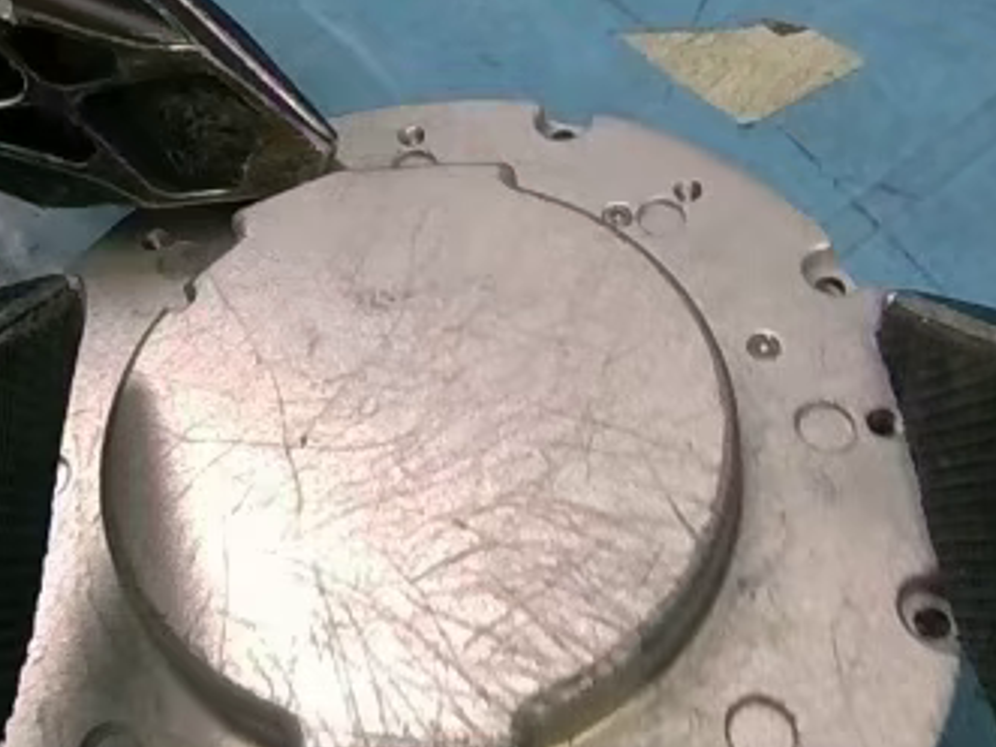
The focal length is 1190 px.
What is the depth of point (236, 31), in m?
0.13
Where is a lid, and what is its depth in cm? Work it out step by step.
Position in the image: (428, 456)
Edge pixels: (237, 731), (598, 226)
Size in pixels = √((598 − 237)² + (731 − 226)²) = 621 px
Actual size ≈ 5.3 cm
Distance = focal length × actual size ÷ size in pixels = 1190 × 5.3 ÷ 621 = 10.2 cm
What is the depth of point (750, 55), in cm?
19.2
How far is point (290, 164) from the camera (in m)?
0.13
